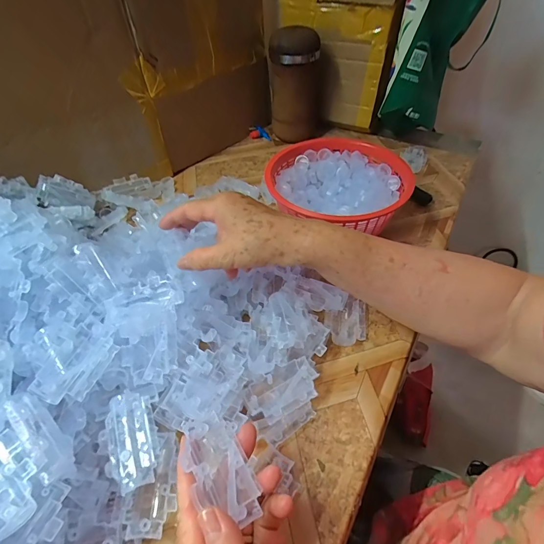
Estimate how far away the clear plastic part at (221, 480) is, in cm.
22.5
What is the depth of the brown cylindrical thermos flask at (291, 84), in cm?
61.5
